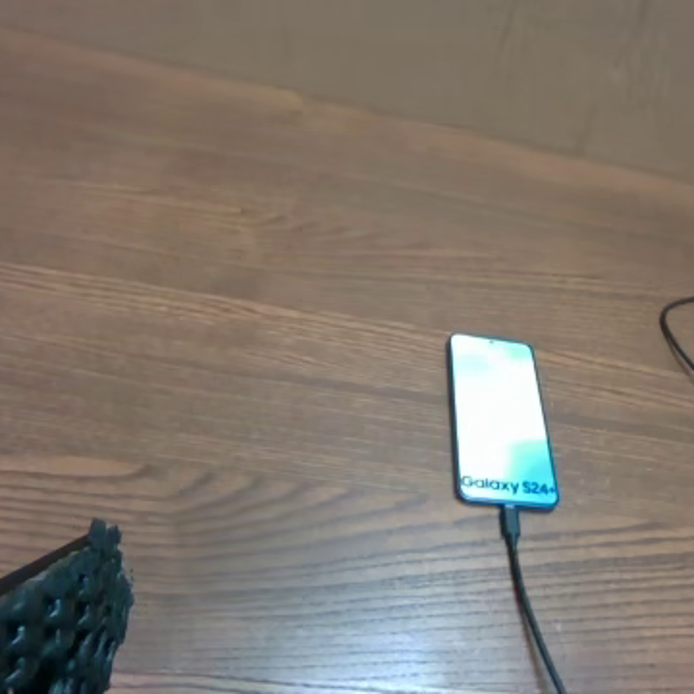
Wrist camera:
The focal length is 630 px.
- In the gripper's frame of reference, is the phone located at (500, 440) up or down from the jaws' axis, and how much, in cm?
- 19.6cm down
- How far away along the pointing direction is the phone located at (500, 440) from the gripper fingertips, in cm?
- 32.0cm
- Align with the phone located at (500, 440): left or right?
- right
